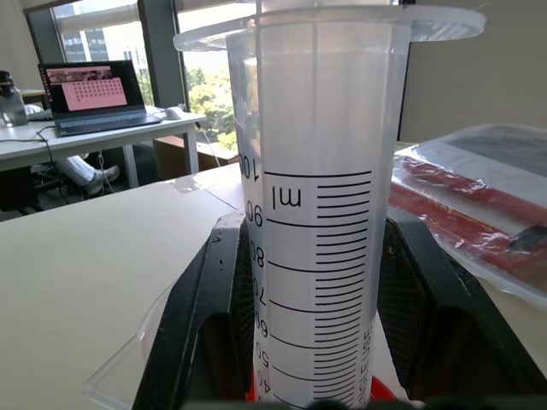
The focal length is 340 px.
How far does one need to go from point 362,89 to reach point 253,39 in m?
0.023

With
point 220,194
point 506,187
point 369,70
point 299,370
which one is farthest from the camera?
point 220,194

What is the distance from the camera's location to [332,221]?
6.8 cm

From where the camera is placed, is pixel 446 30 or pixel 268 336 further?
pixel 268 336

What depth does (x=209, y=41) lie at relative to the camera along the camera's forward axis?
71 millimetres

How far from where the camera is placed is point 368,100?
63mm

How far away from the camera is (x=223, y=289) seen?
6.2cm

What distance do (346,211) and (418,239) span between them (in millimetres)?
18

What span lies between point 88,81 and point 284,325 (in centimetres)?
143.2

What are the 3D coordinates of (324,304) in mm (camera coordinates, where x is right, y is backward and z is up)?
(12, -76, -22)

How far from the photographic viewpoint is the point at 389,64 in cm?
6.3

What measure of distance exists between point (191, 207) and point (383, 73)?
413 millimetres

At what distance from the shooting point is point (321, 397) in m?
0.086

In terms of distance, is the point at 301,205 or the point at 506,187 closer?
the point at 301,205

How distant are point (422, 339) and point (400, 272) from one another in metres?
0.014

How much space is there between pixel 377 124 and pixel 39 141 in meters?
1.205

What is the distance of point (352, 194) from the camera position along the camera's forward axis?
0.219ft

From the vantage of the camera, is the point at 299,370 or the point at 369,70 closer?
the point at 369,70

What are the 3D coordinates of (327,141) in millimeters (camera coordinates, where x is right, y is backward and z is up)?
(11, -64, 12)

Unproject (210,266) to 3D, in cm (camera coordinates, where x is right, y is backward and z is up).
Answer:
(-1.2, -6.8, -1.2)

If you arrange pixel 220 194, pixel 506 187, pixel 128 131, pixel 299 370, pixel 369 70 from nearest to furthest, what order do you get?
pixel 369 70, pixel 299 370, pixel 506 187, pixel 220 194, pixel 128 131

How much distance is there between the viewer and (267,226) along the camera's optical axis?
7.4 cm

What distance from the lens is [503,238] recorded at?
278 mm
